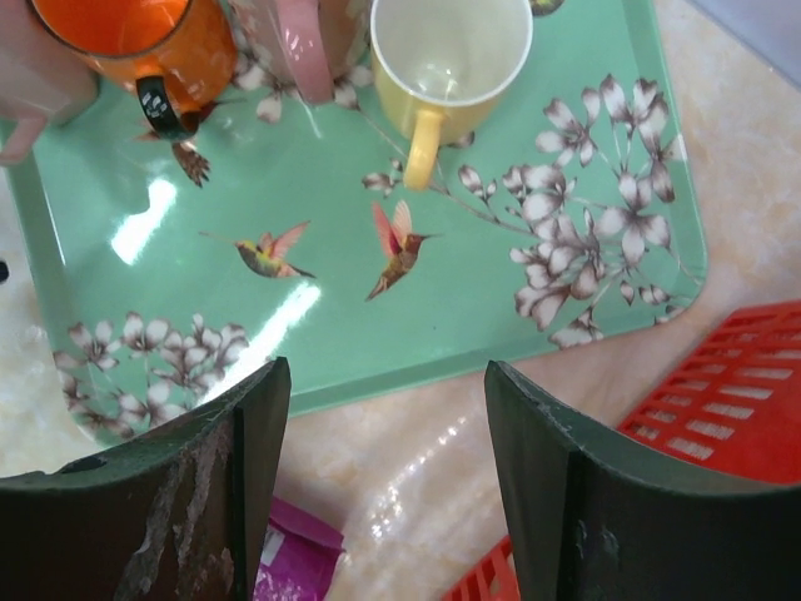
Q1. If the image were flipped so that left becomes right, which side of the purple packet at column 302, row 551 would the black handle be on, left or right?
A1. right

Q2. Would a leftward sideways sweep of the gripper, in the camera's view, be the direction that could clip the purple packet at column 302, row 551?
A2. yes

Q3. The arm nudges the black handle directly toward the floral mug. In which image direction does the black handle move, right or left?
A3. right

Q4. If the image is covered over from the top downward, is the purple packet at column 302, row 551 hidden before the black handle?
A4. no

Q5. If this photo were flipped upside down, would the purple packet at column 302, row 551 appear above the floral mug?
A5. yes

